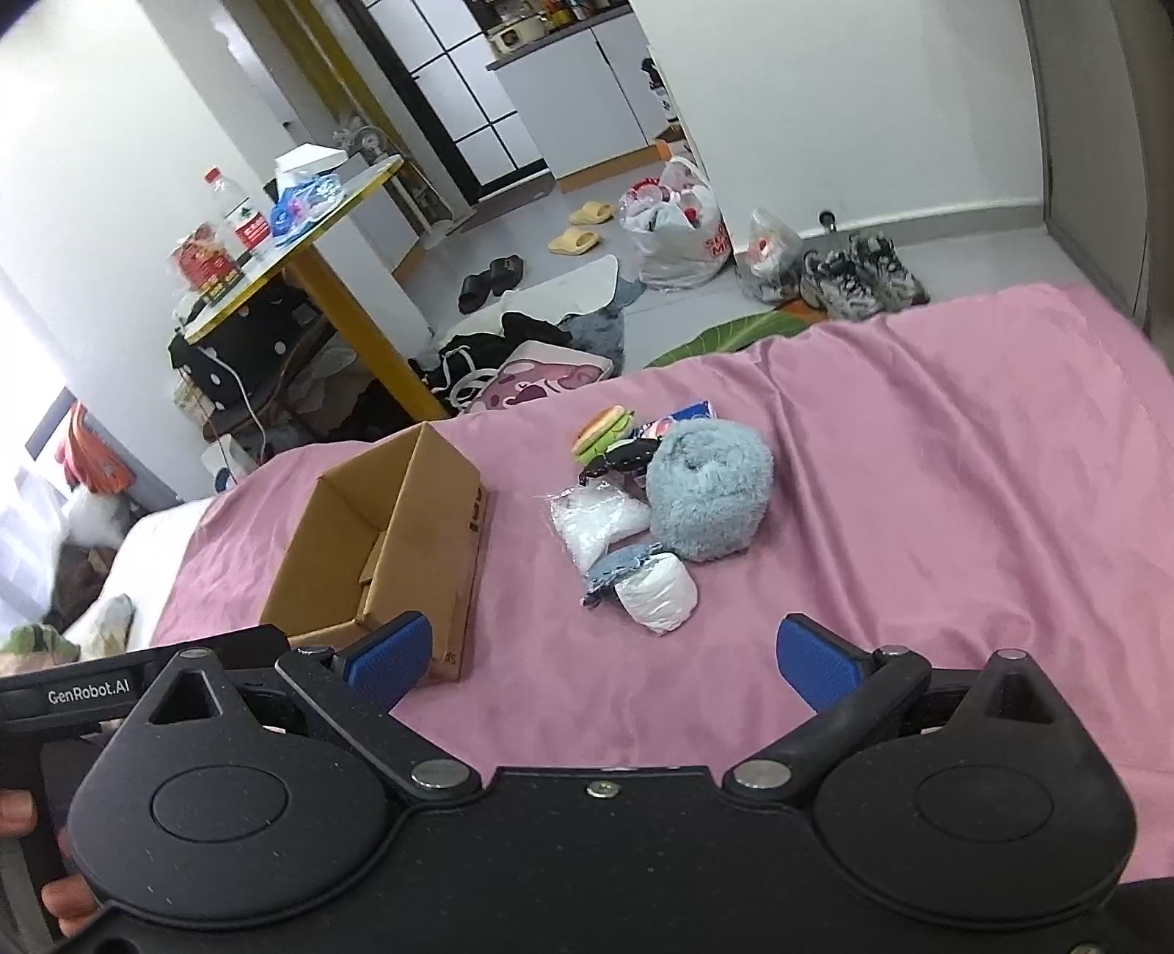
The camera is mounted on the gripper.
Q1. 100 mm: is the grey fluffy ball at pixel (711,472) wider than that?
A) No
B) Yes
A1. A

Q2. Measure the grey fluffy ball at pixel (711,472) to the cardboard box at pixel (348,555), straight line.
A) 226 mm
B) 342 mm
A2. B

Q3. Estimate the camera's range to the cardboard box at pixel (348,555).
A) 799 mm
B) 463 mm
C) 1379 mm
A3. B

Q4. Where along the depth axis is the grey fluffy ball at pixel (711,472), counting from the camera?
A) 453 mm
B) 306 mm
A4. B

